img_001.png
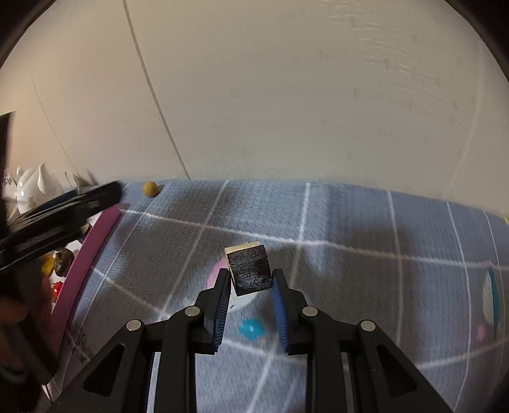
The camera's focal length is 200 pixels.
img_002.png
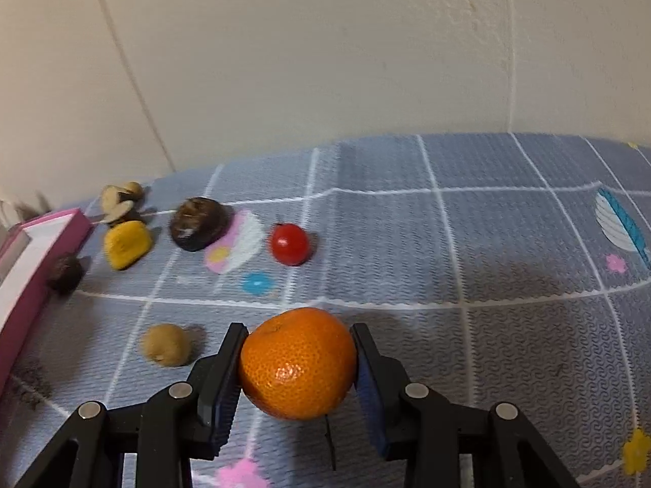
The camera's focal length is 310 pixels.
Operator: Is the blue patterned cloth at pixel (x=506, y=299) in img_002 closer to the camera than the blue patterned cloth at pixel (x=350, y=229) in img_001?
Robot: yes
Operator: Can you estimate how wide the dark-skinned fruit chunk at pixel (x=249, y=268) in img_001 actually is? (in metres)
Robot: 0.024 m
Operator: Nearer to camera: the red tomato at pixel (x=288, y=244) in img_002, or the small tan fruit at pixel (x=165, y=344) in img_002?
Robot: the small tan fruit
